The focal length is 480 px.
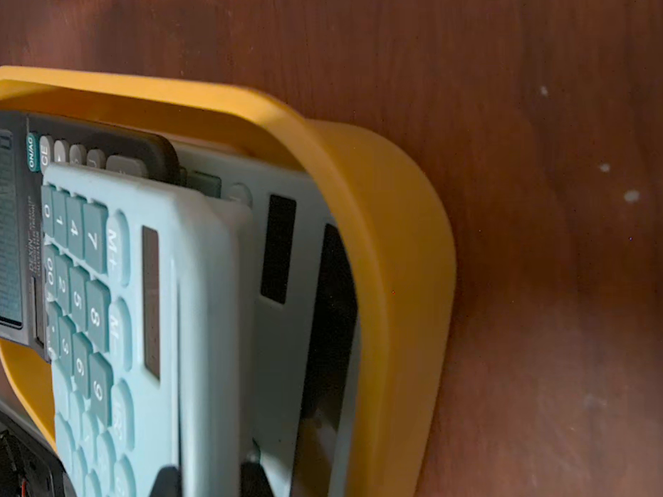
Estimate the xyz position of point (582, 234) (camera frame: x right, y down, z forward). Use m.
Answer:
(0.058, -0.004, 0.135)

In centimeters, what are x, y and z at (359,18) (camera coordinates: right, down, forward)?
(0.8, -6.9, 15.6)

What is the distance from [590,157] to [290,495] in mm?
109

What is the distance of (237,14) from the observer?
0.603 feet

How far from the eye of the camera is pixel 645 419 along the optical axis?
0.135 m

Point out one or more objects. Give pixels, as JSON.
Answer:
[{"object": "light blue calculator", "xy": [115, 321]}, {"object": "yellow storage box", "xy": [387, 216]}]

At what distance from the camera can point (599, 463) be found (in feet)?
0.465

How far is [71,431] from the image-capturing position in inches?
5.31

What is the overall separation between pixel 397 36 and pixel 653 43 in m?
0.059

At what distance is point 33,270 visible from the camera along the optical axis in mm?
177

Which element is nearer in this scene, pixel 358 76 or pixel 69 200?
pixel 69 200

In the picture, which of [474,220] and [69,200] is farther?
[474,220]

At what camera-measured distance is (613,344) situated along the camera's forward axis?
0.135 metres

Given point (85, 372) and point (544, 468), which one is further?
point (544, 468)

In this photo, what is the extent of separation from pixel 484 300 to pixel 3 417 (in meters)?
0.477

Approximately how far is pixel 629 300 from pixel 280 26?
0.128 metres

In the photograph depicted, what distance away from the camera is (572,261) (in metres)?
0.136

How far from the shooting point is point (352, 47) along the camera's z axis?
15.9 cm
